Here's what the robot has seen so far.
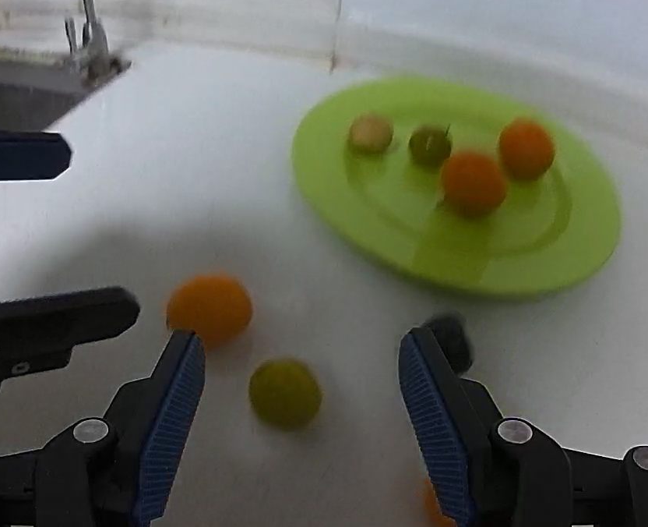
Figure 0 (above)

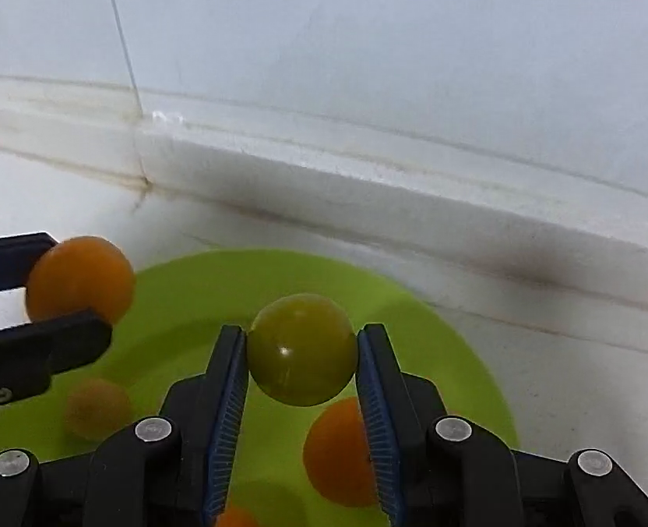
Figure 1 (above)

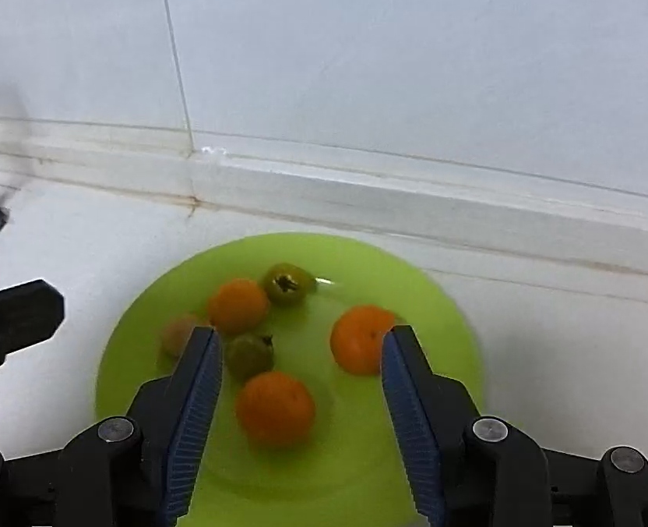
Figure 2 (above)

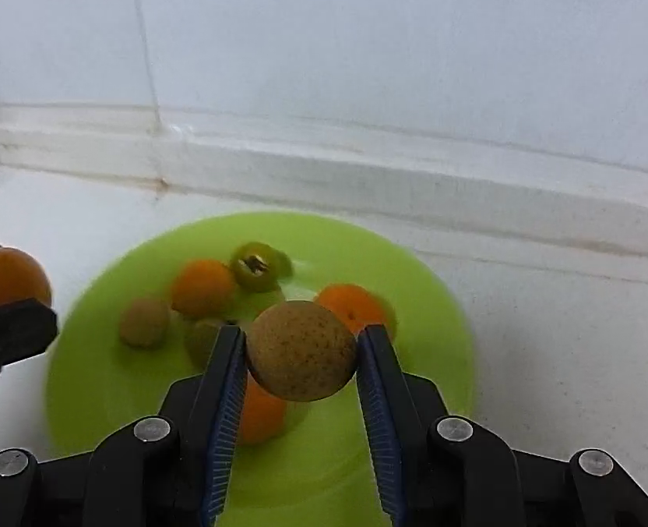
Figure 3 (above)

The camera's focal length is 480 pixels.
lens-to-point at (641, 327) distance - 26.0 centimeters.
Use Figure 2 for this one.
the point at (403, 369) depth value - 10.4 centimeters.
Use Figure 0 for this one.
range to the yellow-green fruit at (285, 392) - 17.8 centimeters.
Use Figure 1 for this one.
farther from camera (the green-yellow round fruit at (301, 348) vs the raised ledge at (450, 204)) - The raised ledge.
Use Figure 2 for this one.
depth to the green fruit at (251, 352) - 26.3 centimeters.
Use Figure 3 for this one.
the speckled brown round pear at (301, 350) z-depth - 10.8 centimeters.
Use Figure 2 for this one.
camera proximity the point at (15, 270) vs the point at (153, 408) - The point at (153, 408).
